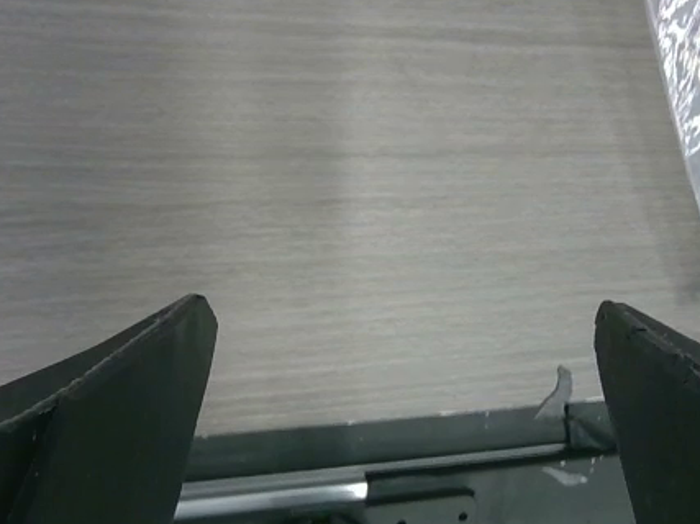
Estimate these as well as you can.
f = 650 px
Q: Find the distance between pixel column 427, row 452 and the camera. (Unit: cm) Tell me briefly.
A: Depth: 40.8 centimeters.
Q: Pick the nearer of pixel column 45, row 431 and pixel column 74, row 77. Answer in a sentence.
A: Pixel column 45, row 431 is closer to the camera.
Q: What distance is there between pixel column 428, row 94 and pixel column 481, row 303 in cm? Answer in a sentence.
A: They're about 13.0 centimeters apart.
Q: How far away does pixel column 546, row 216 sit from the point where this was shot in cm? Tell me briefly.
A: 38.3 centimeters.
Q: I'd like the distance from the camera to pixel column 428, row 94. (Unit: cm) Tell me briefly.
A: Around 35.7 centimeters.
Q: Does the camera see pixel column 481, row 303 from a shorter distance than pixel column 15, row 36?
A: no
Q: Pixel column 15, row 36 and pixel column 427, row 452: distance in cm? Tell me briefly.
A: Somewhere around 32.4 centimeters.
